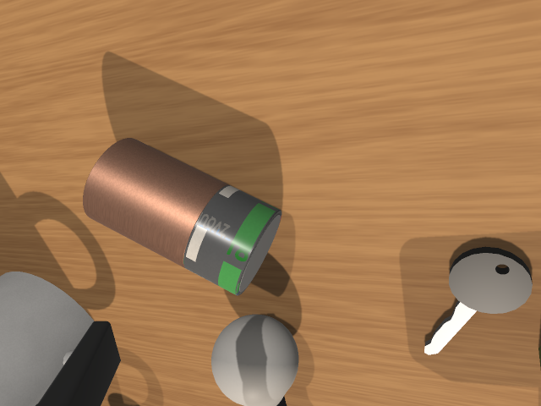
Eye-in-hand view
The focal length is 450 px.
the battery left/right of gripper - Left.
the key offset from gripper (L/R) - Right: 5.0 cm.
the mug lateral displacement from the gripper axis - Left: 15.2 cm.
lateral move to align with the bulb - Left: 2.5 cm.
point column 460, row 39 alignment move from the gripper's centerline - Right: 3.1 cm; up: 5.9 cm.
gripper tip distance to point column 166, row 208 - 7.3 cm.
